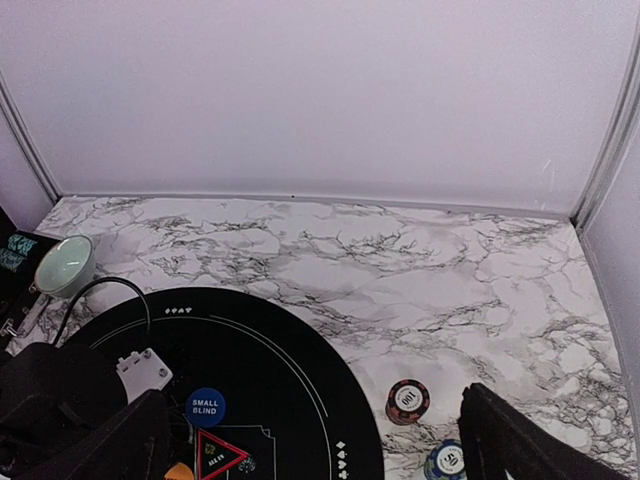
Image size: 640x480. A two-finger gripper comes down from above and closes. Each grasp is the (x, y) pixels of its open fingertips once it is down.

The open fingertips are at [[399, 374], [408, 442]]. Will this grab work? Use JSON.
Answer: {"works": true}

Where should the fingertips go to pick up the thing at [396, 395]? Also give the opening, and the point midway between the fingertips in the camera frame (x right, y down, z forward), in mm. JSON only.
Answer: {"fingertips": [[377, 395], [431, 419]], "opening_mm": 62, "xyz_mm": [94, 172, 313]}

